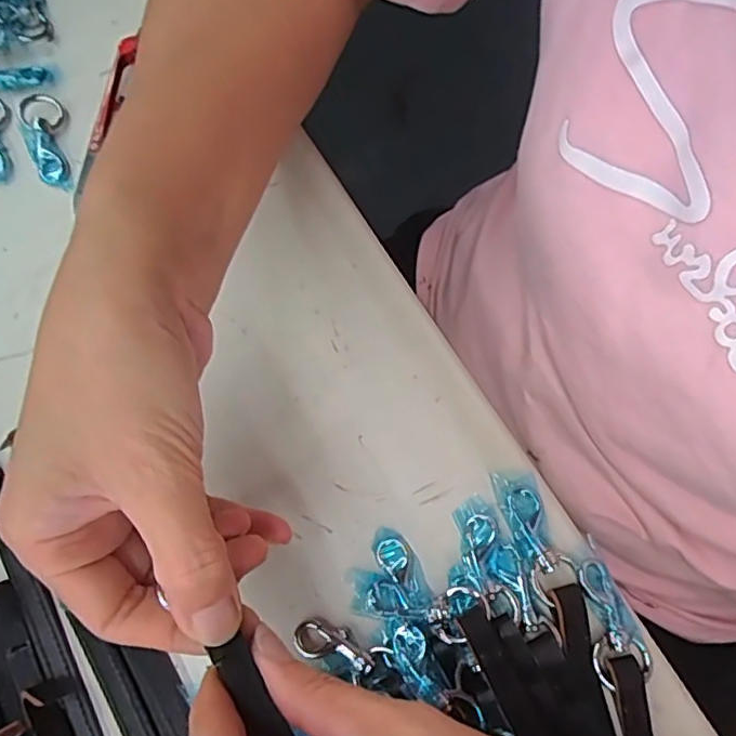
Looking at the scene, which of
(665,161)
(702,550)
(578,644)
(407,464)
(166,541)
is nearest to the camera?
(166,541)

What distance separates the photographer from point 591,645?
23.8 centimetres

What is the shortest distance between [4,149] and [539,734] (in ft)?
1.257

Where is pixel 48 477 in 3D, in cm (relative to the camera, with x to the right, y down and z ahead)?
(-9.5, 3.3, 18.5)

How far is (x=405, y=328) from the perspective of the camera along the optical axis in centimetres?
29.4

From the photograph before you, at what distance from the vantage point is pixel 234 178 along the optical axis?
251 mm

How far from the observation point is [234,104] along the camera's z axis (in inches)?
10.00

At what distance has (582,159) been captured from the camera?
0.233 meters

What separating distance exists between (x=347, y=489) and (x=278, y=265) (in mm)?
115

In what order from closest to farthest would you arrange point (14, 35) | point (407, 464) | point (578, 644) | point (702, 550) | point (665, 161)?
point (665, 161) → point (578, 644) → point (407, 464) → point (702, 550) → point (14, 35)

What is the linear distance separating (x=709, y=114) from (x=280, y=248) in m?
0.188

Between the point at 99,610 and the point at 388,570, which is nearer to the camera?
the point at 99,610

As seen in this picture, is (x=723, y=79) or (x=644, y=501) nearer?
(x=723, y=79)

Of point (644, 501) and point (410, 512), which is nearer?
point (410, 512)

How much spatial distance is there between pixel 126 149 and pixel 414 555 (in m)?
0.187

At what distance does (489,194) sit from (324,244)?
154 millimetres

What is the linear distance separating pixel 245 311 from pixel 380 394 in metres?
0.079

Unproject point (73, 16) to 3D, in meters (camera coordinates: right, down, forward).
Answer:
(-0.168, -0.200, 0.375)

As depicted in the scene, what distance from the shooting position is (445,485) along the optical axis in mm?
270

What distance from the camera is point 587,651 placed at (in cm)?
23.6

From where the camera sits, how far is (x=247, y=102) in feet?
0.854

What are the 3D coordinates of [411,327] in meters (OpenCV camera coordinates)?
(0.021, -0.019, 0.294)

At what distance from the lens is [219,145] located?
24.5 centimetres
